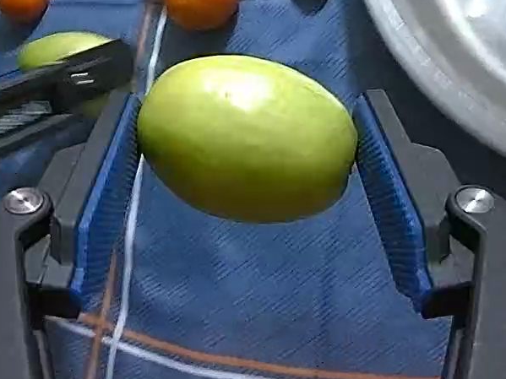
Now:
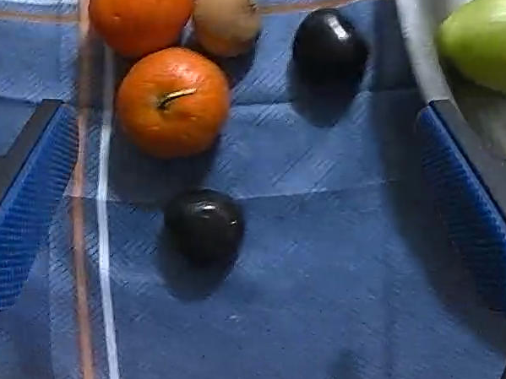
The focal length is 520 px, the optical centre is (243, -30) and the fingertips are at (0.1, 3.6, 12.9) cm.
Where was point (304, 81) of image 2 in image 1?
out of view
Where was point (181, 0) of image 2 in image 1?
out of view
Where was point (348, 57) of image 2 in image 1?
out of view
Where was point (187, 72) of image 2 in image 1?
out of view
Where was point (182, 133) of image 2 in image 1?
[195, 6]
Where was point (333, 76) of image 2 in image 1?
out of view
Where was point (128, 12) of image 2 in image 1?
out of view
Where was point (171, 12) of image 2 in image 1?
out of view
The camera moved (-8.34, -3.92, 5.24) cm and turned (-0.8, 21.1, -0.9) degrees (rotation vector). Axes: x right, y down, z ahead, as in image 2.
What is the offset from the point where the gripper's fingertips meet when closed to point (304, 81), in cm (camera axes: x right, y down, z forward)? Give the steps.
In image 1: out of view, so can't triangulate
Depth by eye ≈ 18.3 cm
Right of the camera = (x - centre x) × depth / focal length = (304 - 243) × 18.3 / 520 = 2.1 cm
Down from the camera = (y - centre y) × depth / focal length = (81 - (-30)) × 18.3 / 520 = 3.9 cm
From the fingertips = (right, down, depth) - fingertips = (2.1, 3.9, 18.3) - (0.1, 3.6, 12.9) = (2.0, 0.3, 5.4) cm
If I closed now, would that point be between the fingertips? no
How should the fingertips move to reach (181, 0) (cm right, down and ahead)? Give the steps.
In image 1: out of view, so can't triangulate
Depth by eye ≈ 17.5 cm
Right of the camera = (x - centre x) × depth / focal length = (181 - 243) × 17.5 / 520 = -2.1 cm
Down from the camera = (y - centre y) × depth / focal length = (0 - (-30)) × 17.5 / 520 = 1.0 cm
From the fingertips = (right, down, depth) - fingertips = (-2.1, 1.0, 17.5) - (0.1, 3.6, 12.9) = (-2.2, -2.6, 4.6) cm
If I closed now, would that point be between the fingertips? no
